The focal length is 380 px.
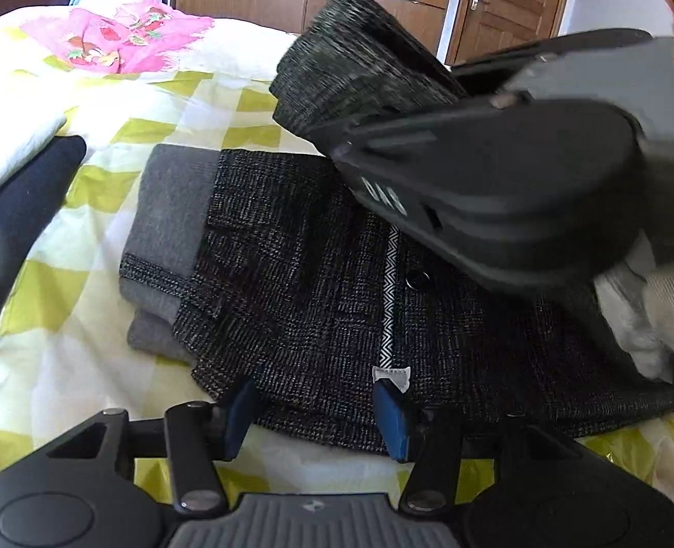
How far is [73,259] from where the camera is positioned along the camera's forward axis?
7.93 inches

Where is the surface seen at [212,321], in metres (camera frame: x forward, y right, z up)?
(0.169, -0.057, -0.022)

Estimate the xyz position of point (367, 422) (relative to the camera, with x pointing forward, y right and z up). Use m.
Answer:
(0.159, 0.014, -0.064)

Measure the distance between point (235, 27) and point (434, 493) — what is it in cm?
123.5

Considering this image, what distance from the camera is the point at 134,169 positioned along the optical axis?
0.915ft

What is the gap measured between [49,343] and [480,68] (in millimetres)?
230

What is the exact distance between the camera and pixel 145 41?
0.649 meters

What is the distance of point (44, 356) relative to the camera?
0.149 m

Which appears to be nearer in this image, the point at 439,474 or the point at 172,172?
the point at 439,474

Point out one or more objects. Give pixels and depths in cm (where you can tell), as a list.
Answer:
- white label (391,375)
- dark button (418,279): 20.8 cm
- pants (336,290): 20.3 cm
- bed (187,110): 38.4 cm

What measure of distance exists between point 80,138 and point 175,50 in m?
0.486

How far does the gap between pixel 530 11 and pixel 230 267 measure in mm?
3482

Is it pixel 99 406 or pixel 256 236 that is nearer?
pixel 99 406

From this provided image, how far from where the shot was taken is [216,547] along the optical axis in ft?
0.148

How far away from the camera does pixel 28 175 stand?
19.7 centimetres

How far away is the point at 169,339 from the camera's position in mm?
168

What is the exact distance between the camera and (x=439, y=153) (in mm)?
80

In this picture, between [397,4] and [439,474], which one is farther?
[397,4]
